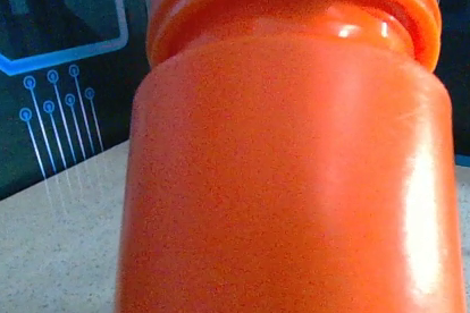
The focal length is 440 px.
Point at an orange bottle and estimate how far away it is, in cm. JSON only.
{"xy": [291, 305], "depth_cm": 4.8}
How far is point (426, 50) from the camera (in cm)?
7.3
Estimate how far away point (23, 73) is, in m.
0.58
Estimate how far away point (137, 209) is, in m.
0.06
